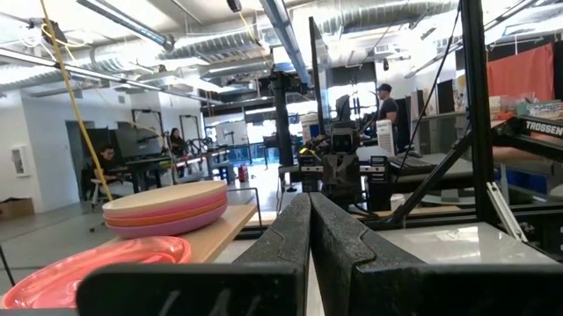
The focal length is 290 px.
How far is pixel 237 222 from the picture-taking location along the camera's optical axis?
0.464m

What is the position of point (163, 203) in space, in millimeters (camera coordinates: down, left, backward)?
(59, 169, -398)

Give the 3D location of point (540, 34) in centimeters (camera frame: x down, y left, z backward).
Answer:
(-196.2, -397.4, -436.7)

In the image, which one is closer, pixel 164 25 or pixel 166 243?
pixel 166 243

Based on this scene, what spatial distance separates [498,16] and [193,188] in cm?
550.0

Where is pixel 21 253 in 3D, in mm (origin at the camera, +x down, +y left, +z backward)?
(1099, 3123, -3354)

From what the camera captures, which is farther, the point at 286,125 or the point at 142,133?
the point at 142,133

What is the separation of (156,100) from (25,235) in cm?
301.9

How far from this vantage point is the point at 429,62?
520.5cm

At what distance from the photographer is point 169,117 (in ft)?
18.361

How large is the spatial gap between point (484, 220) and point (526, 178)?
2169 mm

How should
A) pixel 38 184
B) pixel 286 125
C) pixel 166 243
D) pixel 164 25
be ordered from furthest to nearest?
pixel 38 184
pixel 164 25
pixel 286 125
pixel 166 243

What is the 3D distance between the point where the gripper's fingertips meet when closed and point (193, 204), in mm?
342

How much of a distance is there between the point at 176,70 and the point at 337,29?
297.0 centimetres

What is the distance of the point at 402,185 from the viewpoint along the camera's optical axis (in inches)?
41.74

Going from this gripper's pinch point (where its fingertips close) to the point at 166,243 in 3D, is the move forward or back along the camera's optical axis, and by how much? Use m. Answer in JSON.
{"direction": "forward", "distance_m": 0.229}

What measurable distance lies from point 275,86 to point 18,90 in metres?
6.143

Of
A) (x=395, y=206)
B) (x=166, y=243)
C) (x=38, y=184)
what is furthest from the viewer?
(x=38, y=184)

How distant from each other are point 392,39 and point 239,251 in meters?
5.561

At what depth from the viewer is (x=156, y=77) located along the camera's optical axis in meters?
5.235

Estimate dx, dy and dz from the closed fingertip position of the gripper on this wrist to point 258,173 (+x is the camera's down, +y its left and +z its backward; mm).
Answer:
(217, 504, -5369)

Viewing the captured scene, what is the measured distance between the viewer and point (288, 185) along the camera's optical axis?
132.3cm

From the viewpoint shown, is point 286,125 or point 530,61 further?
point 530,61

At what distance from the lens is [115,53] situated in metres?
4.375

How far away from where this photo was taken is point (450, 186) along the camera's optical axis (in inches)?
38.02

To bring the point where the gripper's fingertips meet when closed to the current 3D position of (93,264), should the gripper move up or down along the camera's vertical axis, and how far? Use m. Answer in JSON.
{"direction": "down", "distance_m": 0.106}

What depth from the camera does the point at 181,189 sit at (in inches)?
22.06
